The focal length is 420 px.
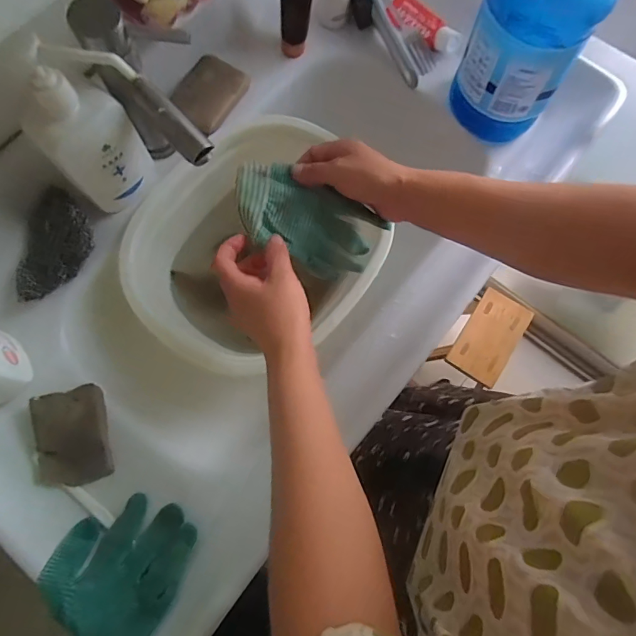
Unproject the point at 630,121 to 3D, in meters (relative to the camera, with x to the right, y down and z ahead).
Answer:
(0.507, -0.319, 0.677)

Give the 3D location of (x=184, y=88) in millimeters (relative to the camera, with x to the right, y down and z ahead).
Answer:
(-166, -286, 518)

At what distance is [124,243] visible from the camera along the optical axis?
0.49 metres

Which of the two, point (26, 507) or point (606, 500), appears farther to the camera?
point (26, 507)

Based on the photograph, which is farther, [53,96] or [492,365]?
[492,365]

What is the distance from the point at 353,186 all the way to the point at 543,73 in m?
0.24

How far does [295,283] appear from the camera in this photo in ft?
1.16

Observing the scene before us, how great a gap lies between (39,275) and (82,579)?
305mm

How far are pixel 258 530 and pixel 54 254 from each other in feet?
1.19

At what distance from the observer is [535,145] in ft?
1.69

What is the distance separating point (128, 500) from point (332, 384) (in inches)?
9.22

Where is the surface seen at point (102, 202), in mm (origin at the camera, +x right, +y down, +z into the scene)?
(-246, -131, 476)

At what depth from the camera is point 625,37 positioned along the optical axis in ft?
1.85

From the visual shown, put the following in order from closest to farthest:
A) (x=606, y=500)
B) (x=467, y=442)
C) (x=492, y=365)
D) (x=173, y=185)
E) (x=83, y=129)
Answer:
1. (x=606, y=500)
2. (x=467, y=442)
3. (x=83, y=129)
4. (x=173, y=185)
5. (x=492, y=365)

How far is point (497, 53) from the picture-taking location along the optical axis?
42.0 centimetres

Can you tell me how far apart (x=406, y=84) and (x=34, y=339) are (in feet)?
1.77

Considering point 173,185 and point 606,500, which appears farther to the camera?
point 173,185

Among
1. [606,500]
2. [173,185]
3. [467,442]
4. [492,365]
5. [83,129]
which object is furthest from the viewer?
[492,365]

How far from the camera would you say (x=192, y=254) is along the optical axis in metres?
0.55

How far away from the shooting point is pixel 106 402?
0.44m

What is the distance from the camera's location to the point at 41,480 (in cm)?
40.9

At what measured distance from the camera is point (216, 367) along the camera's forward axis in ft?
1.49

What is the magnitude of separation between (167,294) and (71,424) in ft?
0.59
